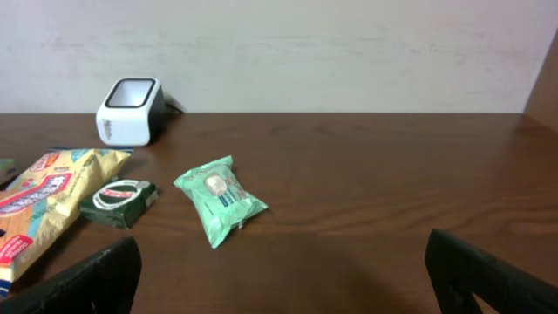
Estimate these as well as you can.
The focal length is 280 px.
From the camera's view, which side of the small dark green packet seen at (115, 206) should you push, right or left, to slide it away from the small teal-green packet seen at (225, 204)?
Answer:
Right
Panning which way, left or right, would be sensible if you want the small dark green packet seen at (115, 206) centred in the shot?
Answer:
Left
